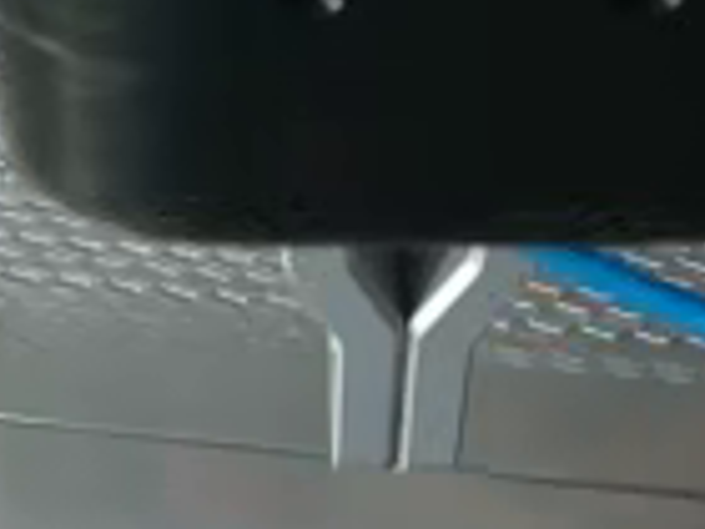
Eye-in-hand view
- How far from the camera would you say the surface at (576, 455) is?
- Approx. 54.2 centimetres
- How far from the camera would you say the surface at (93, 274) is?
- Approx. 59.3 centimetres
- How far from the camera would you say the surface at (12, 445) is?
- Approx. 53.3 centimetres
